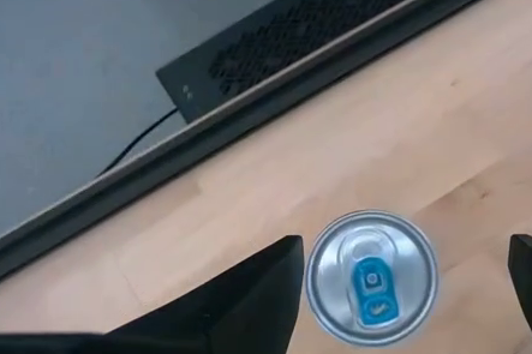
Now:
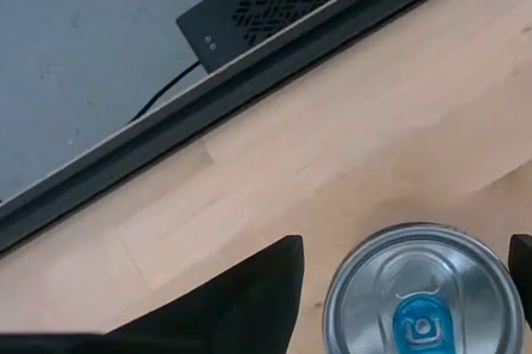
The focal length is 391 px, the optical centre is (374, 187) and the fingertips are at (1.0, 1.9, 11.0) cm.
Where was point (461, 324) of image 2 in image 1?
[399, 277]
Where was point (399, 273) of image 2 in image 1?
[354, 243]
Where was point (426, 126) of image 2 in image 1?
[380, 157]
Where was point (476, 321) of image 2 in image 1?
[408, 274]
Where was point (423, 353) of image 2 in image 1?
[373, 297]
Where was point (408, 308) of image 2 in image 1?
[361, 267]
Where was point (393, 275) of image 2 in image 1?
[350, 245]
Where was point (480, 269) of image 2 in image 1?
[410, 240]
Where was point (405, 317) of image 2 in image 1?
[360, 273]
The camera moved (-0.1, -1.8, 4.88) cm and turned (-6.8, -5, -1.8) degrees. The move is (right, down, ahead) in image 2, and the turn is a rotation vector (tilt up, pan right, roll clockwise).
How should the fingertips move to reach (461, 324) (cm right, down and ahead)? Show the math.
In image 1: (399, 277)
Lens distortion: small
With the camera's turn undone = (399, 277) rotated by (6.8, 5, 1.8) degrees = (431, 231)
Parallax in y = 231 - 324 = -93 px
Pixels from centre = 231 - 187 = 44 px
Depth = (focal length * move down - pixels from centre * move ahead) / parallax = (391 * (-1.8) - 44 * 4.88) / (-93) = (-703.8 - 214.72) / (-93) = -918.52 / (-93) = 9.9 cm
Right of the camera = (x - centre x) * depth / focal length = (461 - 374) * 9.9 / 391 = 2.2 cm
Down from the camera = (y - centre y) * depth / focal length = (324 - 187) * 9.9 / 391 = 3.5 cm
Offset = (right, down, depth) - fingertips = (2.2, 3.5, 9.9) - (1.0, 1.9, 11.0) = (1.2, 1.6, -1.1) cm
Is that point where the fingertips would close? maybe
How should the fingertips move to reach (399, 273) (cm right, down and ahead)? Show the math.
In image 1: (354, 243)
Lens distortion: small
With the camera's turn undone = (354, 243) rotated by (6.8, 5, 1.8) degrees = (387, 196)
Parallax in y = 196 - 273 = -77 px
Pixels from centre = 196 - 187 = 9 px
Depth = (focal length * move down - pixels from centre * move ahead) / parallax = (391 * (-1.8) - 9 * 4.88) / (-77) = (-703.8 - 43.92) / (-77) = -747.72 / (-77) = 9.7 cm
Right of the camera = (x - centre x) * depth / focal length = (399 - 374) * 9.7 / 391 = 0.6 cm
Down from the camera = (y - centre y) * depth / focal length = (273 - 187) * 9.7 / 391 = 2.1 cm
Offset = (right, down, depth) - fingertips = (0.6, 2.1, 9.7) - (1.0, 1.9, 11.0) = (-0.4, 0.2, -1.3) cm
Is that point where the fingertips would close? yes
